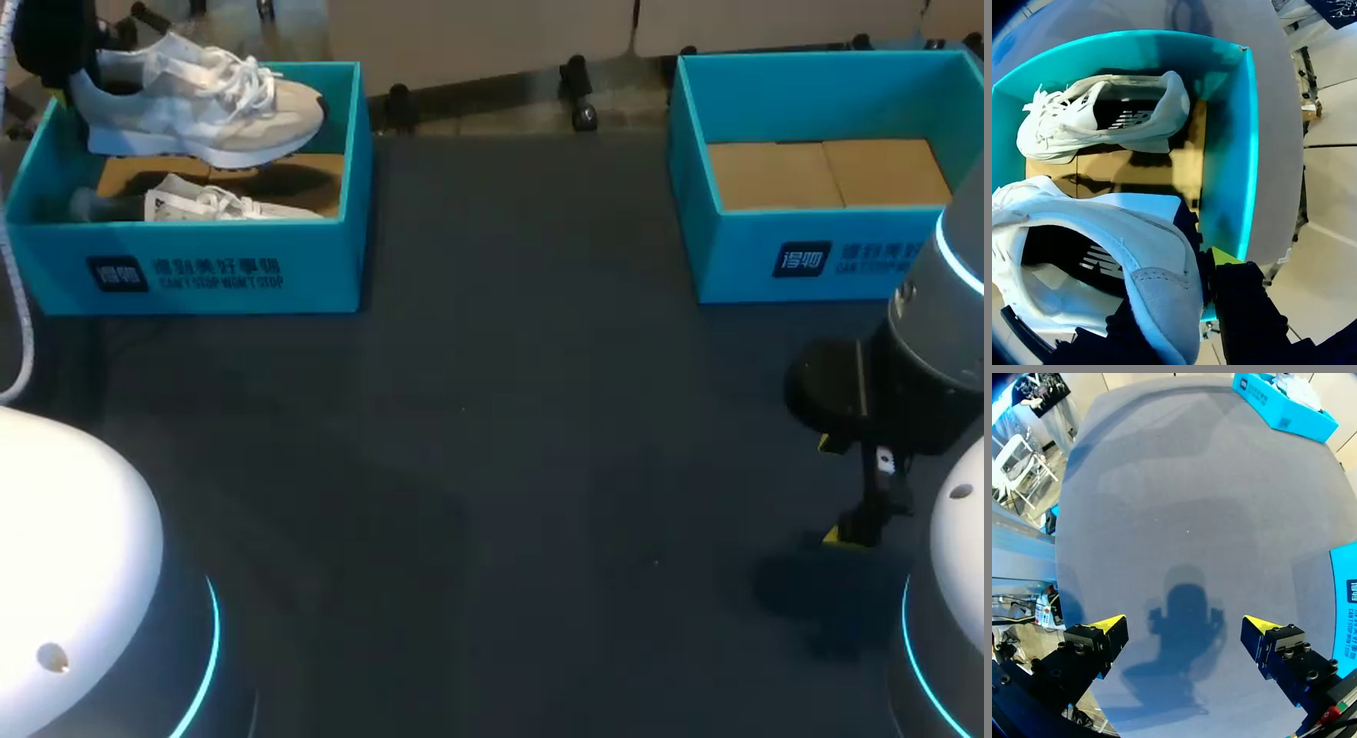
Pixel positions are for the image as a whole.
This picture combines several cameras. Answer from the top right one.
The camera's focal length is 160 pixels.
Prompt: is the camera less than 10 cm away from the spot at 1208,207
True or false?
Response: false

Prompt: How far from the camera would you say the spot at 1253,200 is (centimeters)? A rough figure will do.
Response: 12 cm

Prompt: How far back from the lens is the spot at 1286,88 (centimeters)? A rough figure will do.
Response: 26 cm

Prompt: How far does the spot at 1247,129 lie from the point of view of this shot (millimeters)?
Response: 118 mm

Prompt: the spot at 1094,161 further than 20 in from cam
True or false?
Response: false

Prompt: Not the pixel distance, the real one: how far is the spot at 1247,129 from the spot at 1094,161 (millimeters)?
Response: 224 mm

